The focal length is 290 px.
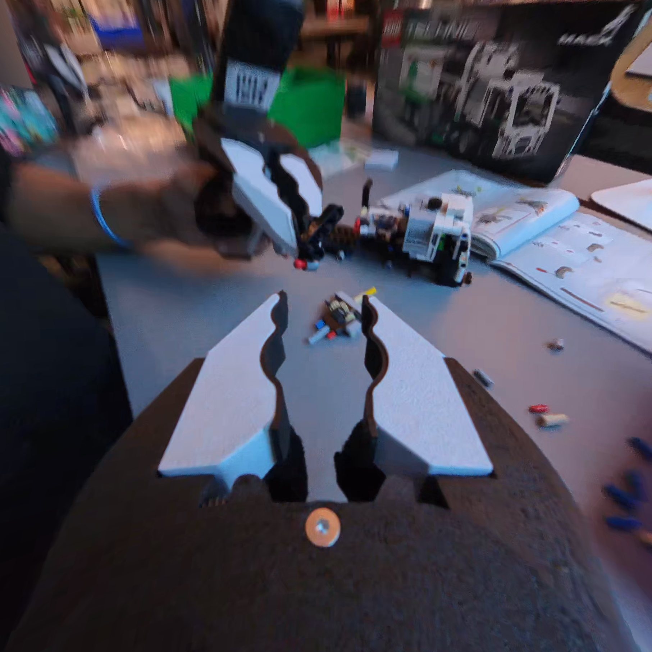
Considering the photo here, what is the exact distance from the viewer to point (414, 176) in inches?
18.91

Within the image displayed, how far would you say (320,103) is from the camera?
539mm

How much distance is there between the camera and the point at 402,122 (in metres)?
0.551

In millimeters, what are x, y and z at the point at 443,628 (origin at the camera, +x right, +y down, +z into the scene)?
(16, 41, 39)

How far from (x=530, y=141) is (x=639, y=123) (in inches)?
39.13

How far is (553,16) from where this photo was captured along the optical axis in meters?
0.352

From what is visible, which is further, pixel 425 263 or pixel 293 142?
pixel 425 263

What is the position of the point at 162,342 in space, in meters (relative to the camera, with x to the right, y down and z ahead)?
(-0.149, 0.015, 0.265)

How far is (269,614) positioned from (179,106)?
0.787 m

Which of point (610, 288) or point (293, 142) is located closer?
point (293, 142)

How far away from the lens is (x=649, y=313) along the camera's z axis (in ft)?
0.872

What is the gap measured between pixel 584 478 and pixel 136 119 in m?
0.958

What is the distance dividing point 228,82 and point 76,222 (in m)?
0.217

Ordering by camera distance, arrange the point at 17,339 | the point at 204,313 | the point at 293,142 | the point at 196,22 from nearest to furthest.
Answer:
the point at 17,339
the point at 293,142
the point at 204,313
the point at 196,22

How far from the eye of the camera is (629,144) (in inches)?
39.37

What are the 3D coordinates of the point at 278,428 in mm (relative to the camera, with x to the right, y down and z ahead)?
(-12, 25, 72)

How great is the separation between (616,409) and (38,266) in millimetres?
450

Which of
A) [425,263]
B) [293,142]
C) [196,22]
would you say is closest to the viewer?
[293,142]

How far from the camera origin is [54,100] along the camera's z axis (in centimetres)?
79.3

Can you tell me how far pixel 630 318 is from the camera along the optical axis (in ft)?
0.862

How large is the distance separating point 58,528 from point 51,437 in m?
0.051

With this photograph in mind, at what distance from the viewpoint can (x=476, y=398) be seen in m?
0.079
